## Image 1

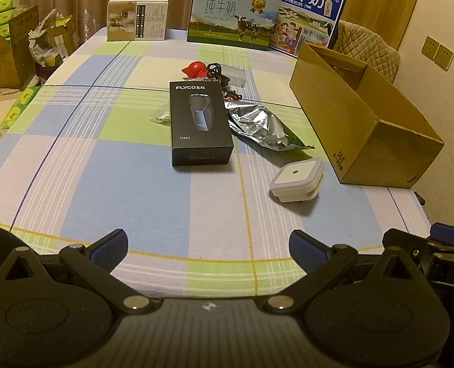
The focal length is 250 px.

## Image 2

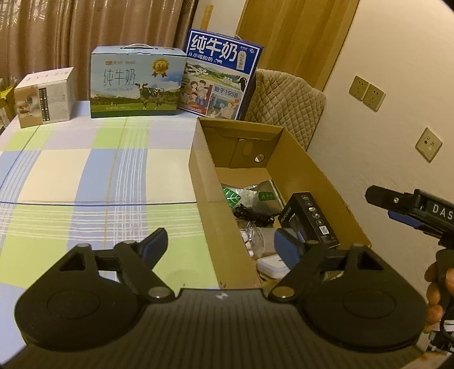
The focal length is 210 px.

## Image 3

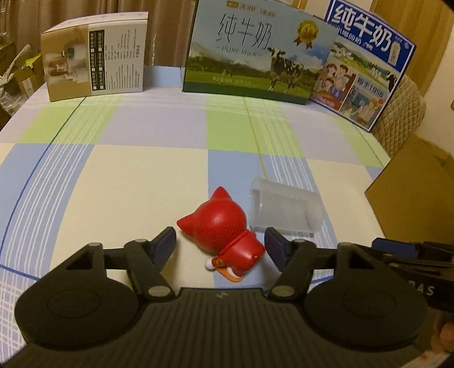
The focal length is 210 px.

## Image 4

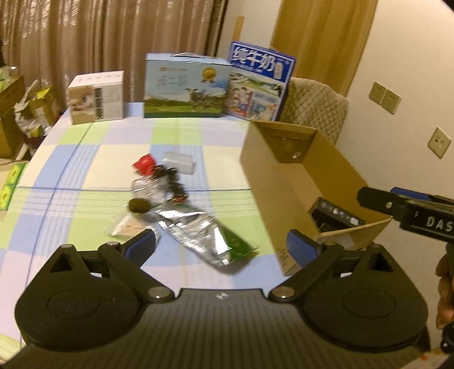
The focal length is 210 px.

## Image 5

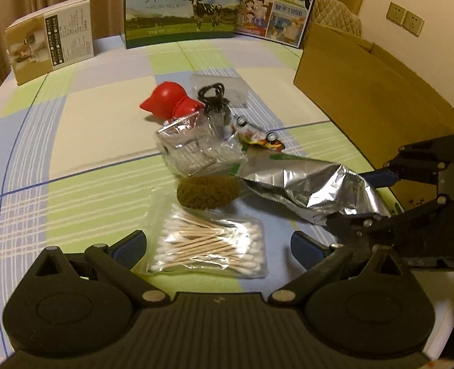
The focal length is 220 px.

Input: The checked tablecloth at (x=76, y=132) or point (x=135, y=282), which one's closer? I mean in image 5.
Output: I'd say point (x=135, y=282).
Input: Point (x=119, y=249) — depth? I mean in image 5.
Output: 0.104 m, roughly.
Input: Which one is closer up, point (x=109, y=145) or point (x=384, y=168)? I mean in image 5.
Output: Point (x=384, y=168) is closer to the camera.
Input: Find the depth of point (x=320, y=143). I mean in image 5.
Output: I'd estimate 0.276 m.
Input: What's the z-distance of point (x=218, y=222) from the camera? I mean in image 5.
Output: Roughly 0.165 m from the viewpoint.
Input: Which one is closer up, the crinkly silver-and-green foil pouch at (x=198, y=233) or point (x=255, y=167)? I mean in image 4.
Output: The crinkly silver-and-green foil pouch at (x=198, y=233), by the look of it.
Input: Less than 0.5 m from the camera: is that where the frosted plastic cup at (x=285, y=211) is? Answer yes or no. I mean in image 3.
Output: yes
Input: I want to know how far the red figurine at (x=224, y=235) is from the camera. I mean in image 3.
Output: The camera is 0.151 m from the red figurine at (x=224, y=235).
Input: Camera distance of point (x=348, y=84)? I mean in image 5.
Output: 0.261 m.
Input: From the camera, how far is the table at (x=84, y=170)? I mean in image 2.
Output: 0.391 m from the camera.
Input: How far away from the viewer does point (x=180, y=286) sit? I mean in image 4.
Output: Estimated at 0.300 m.
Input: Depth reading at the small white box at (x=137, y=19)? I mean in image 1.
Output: The camera is 0.567 m from the small white box at (x=137, y=19).
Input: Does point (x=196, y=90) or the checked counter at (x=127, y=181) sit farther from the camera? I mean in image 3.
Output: It would be point (x=196, y=90).
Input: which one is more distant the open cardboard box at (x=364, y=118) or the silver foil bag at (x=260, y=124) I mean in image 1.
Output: The silver foil bag, it's more distant.
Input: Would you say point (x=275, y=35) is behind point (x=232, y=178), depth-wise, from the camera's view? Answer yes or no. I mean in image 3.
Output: yes
